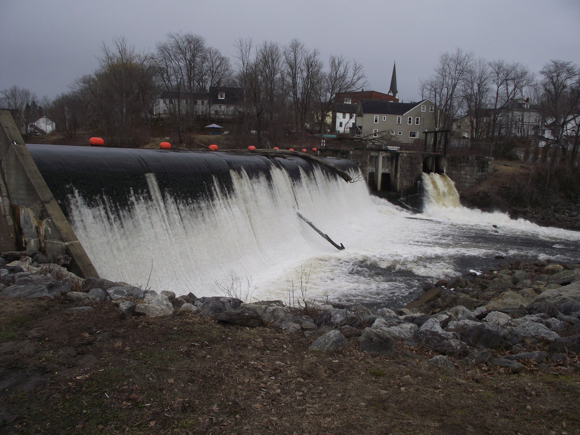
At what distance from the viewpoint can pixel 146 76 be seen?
1587 inches

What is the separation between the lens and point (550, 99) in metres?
32.8

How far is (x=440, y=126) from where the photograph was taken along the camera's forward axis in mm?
47513

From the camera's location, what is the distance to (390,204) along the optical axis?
24.9 m

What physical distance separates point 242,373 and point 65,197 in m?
5.47

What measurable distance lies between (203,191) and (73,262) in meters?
4.73

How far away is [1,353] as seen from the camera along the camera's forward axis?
3420mm

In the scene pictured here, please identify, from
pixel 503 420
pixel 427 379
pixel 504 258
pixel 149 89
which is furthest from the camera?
pixel 149 89

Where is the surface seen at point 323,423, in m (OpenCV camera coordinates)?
(0.27, 1.62, 2.98)

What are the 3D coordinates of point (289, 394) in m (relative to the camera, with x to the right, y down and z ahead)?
(0.00, 1.57, 3.37)

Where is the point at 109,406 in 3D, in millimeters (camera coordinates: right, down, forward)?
(-1396, 1460, 2927)

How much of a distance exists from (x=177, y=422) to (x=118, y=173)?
6792 millimetres

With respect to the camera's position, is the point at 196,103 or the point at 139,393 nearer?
the point at 139,393

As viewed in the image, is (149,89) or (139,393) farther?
(149,89)

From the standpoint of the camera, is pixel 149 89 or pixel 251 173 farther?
pixel 149 89

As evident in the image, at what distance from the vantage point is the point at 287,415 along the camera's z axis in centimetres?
306

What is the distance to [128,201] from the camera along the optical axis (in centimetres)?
833

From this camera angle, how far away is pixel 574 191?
26296 mm

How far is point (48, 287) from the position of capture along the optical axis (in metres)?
5.02

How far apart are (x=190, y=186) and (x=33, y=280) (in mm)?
5475

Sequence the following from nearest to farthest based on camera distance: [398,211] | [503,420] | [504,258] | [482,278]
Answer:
[503,420] < [482,278] < [504,258] < [398,211]

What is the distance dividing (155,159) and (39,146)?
9.30ft

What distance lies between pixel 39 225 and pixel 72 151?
293 cm
